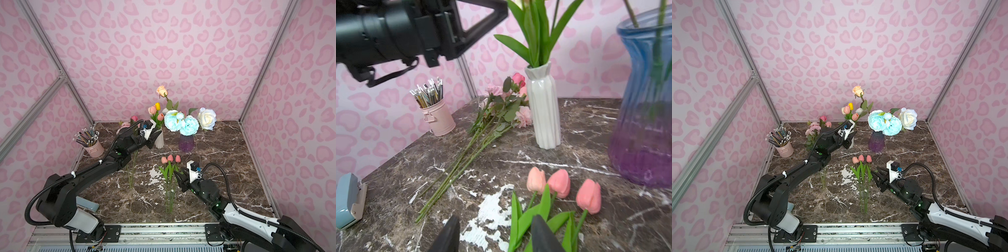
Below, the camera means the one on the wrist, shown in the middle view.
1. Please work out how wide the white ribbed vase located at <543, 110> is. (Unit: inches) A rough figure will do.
It measures about 2 in.
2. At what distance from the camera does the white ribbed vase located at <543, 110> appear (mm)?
Looks like 346 mm.
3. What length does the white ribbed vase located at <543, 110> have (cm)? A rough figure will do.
Estimated 18 cm.
